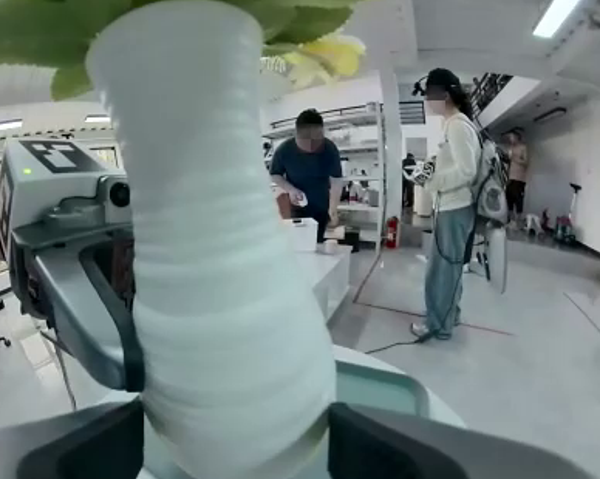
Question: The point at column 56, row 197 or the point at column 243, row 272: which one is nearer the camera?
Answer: The point at column 243, row 272, I think.

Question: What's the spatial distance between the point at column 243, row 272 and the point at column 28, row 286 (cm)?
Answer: I get 12.8 cm.

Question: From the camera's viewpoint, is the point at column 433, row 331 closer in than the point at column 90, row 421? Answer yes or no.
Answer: no

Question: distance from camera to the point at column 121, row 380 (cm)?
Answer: 5.2 cm or so.

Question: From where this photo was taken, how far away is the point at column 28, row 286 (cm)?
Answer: It's about 7.0 cm away.

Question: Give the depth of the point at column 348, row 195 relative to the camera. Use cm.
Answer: The point at column 348, row 195 sits about 364.3 cm away.

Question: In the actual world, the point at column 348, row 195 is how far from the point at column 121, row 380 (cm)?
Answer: About 374.2 cm apart.

